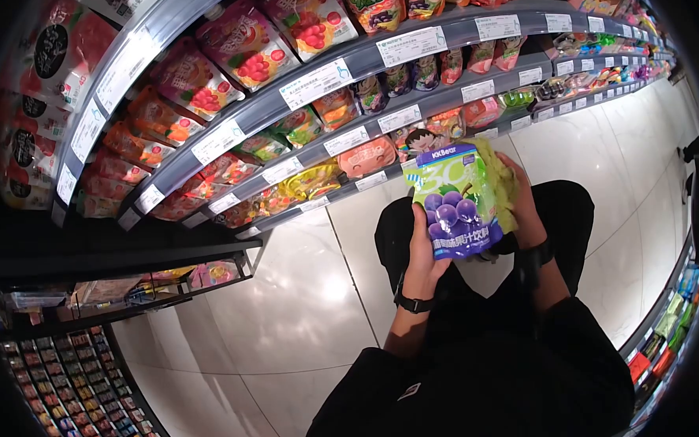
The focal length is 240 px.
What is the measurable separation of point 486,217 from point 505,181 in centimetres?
6.3

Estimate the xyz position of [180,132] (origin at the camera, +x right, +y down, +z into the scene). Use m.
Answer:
(-0.265, -0.134, 0.295)

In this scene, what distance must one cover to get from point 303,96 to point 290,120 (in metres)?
0.133

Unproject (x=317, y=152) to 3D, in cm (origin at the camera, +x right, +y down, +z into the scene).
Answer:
(-7.1, -14.7, 52.7)

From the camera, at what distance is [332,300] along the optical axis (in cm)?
93.9

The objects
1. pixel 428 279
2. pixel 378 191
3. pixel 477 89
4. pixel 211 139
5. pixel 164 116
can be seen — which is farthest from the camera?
pixel 378 191

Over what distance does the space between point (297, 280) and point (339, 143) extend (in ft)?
2.116

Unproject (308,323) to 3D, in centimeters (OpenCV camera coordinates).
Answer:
(-17.0, 44.7, 94.8)

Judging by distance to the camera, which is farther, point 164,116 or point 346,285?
point 346,285

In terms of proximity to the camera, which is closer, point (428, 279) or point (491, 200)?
point (491, 200)

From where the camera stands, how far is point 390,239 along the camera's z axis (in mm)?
621

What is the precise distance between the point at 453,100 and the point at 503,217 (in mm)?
314

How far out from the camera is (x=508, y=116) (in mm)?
640

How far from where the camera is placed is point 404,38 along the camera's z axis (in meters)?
0.256

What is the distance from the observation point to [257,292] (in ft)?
3.300

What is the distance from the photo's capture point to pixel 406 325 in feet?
1.313

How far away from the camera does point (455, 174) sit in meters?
0.328

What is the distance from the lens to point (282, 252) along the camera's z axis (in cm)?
97.6

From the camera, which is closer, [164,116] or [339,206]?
[164,116]

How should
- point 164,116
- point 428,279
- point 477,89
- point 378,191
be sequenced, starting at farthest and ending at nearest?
1. point 378,191
2. point 477,89
3. point 428,279
4. point 164,116

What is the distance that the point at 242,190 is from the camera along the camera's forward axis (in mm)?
565

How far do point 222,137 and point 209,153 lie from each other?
0.038 metres

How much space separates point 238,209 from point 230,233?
15.9cm
